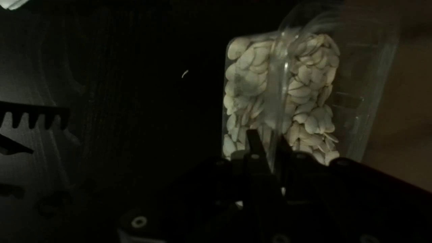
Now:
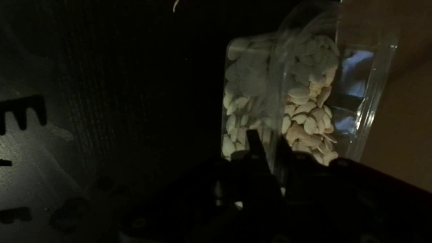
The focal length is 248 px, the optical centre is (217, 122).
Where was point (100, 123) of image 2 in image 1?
[103, 138]
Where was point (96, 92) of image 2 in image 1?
[108, 116]
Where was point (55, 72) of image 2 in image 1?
[85, 95]
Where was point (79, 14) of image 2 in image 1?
[116, 63]
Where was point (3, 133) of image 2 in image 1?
[32, 127]
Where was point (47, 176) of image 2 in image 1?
[48, 167]
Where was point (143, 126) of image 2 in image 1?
[134, 149]
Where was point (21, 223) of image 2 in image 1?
[13, 199]
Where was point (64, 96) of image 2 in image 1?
[85, 113]
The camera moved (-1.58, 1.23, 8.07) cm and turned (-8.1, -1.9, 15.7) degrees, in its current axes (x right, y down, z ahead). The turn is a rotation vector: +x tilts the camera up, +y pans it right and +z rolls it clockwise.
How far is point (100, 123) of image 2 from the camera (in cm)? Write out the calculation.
In image 1: (103, 138)
Lens distortion: small
With the camera's turn undone = (103, 138) rotated by (8.1, 1.9, -15.7) degrees = (117, 132)
Shift in x = 117 - 100 = 17 px
Pixels from centre = 117 - 217 = -100 px
Depth = (focal length · move right - pixels from centre · move ahead) / shift = (248 · (-1.58) - (-100) · 8.07) / 17 = (-391.84 - (-807)) / 17 = 415.16 / 17 = 24.4 cm
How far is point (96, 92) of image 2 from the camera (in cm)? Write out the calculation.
In image 1: (108, 116)
Lens distortion: small
With the camera's turn undone = (108, 116) rotated by (8.1, 1.9, -15.7) degrees = (115, 110)
Shift in x = 115 - 96 = 19 px
Pixels from centre = 115 - 217 = -102 px
Depth = (focal length · move right - pixels from centre · move ahead) / shift = (248 · (-1.58) - (-102) · 8.07) / 19 = (-391.84 - (-823.14)) / 19 = 431.3 / 19 = 22.7 cm
